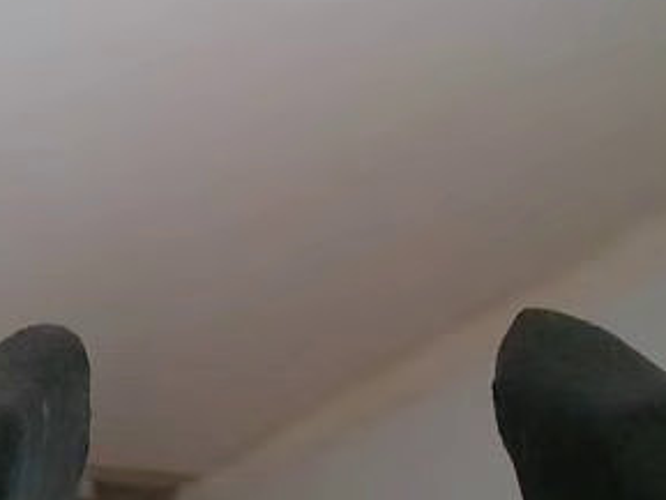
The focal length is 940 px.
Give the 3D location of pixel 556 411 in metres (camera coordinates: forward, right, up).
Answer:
(0.084, 0.019, -0.014)

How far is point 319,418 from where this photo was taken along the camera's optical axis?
0.787 metres

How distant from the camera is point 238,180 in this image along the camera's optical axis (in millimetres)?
516

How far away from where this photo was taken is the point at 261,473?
0.820 meters

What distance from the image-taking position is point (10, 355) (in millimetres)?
85

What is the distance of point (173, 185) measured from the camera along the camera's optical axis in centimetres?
51.0

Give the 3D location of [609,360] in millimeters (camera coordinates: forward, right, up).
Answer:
(86, 24, -10)

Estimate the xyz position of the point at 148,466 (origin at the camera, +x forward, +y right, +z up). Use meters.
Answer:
(0.914, -0.185, -0.217)

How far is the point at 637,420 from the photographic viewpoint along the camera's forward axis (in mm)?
74

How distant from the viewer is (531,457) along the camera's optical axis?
91 mm

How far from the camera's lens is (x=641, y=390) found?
78 millimetres

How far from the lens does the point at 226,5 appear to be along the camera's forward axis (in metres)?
0.402
